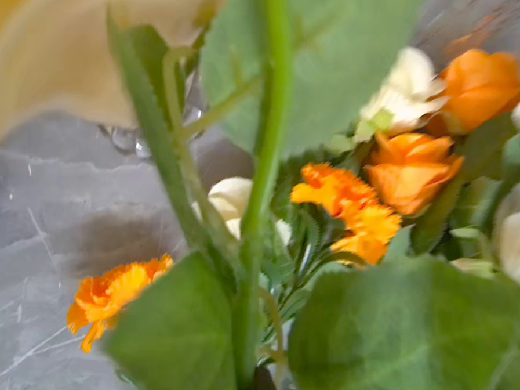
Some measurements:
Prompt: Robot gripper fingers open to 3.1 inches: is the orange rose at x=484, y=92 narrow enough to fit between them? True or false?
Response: True.

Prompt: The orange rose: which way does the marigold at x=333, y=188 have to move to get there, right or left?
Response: right

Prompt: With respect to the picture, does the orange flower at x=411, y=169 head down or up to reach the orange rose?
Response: up

